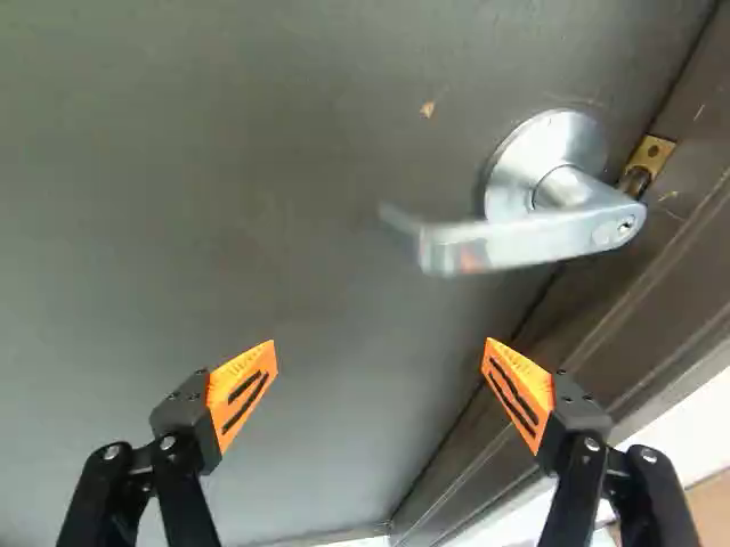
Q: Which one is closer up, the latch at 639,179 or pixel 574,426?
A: Pixel 574,426.
